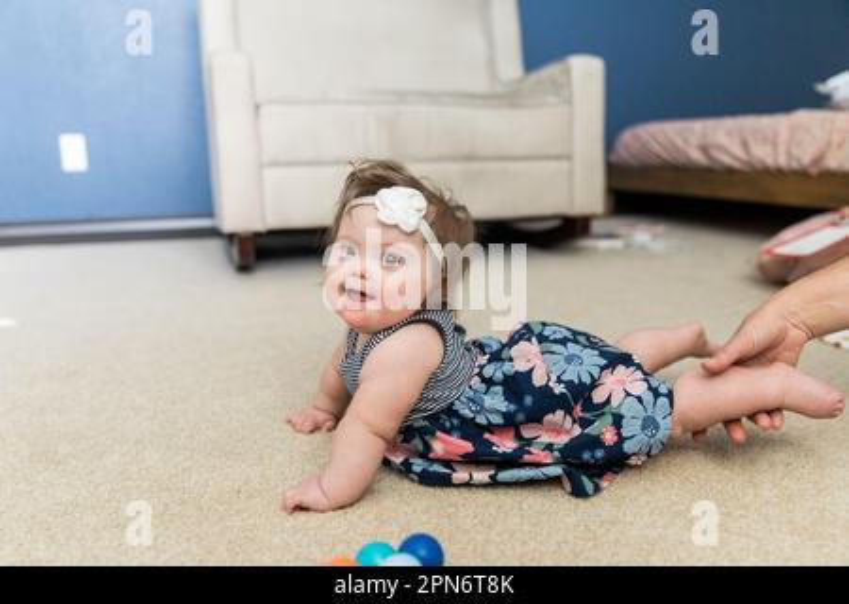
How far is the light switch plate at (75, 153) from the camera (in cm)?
241.0
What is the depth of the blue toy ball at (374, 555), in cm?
54.4
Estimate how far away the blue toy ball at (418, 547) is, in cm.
54.6
